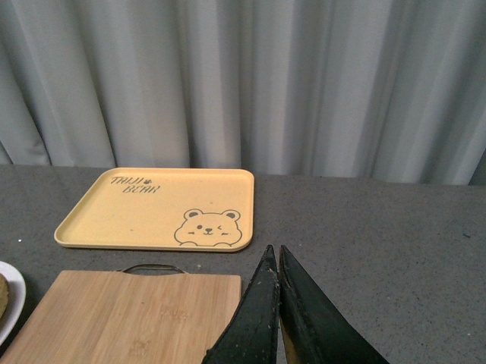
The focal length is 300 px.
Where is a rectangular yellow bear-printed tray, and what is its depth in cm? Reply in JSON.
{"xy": [161, 208], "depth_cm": 54.0}
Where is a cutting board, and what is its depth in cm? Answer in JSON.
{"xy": [95, 316], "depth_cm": 34.4}
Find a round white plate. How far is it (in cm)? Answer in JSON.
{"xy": [16, 280], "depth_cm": 37.0}
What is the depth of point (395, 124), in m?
0.60
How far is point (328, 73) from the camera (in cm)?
56.4
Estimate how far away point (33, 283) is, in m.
0.40
